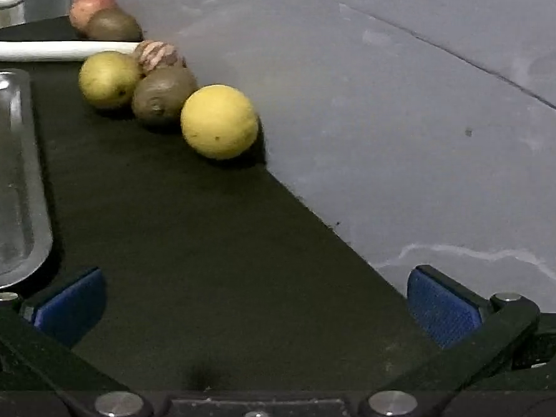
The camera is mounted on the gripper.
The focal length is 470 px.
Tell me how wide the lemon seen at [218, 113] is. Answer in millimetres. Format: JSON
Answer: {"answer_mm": 57}
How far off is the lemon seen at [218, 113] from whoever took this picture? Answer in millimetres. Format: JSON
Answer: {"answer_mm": 328}
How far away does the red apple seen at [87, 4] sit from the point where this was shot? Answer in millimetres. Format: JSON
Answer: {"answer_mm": 524}
